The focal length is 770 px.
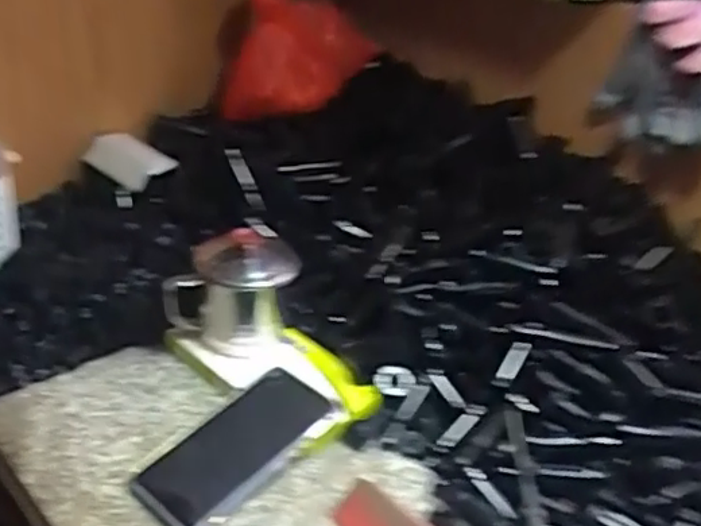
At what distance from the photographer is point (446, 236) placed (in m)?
0.750

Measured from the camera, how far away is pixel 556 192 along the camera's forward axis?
830mm

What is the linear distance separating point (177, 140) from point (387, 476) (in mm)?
462

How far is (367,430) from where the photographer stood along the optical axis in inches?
24.91

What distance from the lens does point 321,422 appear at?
0.586 metres

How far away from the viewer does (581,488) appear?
0.572 metres

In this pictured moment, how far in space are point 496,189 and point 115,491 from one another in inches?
19.59

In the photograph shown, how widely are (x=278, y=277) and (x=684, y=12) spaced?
42.0 centimetres

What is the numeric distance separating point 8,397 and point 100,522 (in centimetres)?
15.6

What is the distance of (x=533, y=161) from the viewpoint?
840 millimetres

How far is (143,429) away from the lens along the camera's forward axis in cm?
59.9

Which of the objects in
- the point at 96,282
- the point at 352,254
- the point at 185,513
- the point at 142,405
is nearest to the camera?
the point at 185,513

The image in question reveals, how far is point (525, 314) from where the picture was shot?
2.256ft

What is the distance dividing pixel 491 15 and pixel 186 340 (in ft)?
1.442

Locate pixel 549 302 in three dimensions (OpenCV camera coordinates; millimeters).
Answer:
(170, 36, 689)

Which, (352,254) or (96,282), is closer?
(96,282)

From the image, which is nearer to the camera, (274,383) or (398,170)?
(274,383)

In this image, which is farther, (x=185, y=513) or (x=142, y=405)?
(x=142, y=405)

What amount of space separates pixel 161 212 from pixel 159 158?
68mm

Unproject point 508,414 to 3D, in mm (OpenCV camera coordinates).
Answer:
(125, 121, 623)

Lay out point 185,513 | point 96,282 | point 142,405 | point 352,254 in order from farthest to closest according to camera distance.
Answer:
point 352,254, point 96,282, point 142,405, point 185,513

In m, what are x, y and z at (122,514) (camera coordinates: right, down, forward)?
(-0.162, 0.179, 0.523)

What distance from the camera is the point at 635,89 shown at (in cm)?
76.1
